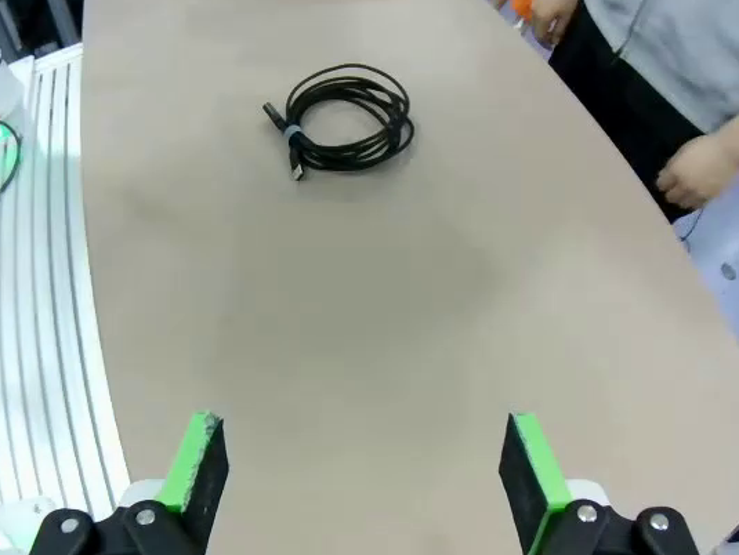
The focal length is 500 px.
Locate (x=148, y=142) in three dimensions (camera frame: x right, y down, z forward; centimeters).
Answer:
(-23.6, -14.8, 49.0)

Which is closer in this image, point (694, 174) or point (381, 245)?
point (381, 245)

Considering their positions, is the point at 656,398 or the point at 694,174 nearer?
the point at 656,398

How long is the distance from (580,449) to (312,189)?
1.113 feet

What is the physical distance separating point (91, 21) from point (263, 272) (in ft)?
1.746

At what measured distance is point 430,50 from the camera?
1.967 ft

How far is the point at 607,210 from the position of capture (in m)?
0.502

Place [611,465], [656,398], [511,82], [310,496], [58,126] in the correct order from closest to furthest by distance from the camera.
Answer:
[310,496]
[611,465]
[656,398]
[511,82]
[58,126]

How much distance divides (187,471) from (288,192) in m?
0.390

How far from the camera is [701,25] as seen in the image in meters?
0.490

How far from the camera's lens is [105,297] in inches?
15.84

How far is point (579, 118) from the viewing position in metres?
0.568

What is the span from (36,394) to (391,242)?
0.448m

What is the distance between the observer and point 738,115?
1.719 ft

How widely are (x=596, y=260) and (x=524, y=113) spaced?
0.203 meters

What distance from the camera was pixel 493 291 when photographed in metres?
0.440

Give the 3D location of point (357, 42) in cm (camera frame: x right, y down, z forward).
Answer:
(-1.3, -30.3, 59.5)

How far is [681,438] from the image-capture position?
1.270 feet

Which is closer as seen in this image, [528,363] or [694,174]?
[528,363]

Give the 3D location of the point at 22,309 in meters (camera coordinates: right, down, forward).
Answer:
(-0.447, 0.037, 0.535)

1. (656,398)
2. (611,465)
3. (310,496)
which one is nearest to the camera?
(310,496)

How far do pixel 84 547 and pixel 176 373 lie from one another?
318 mm

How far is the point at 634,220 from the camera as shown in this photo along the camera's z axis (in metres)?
0.501
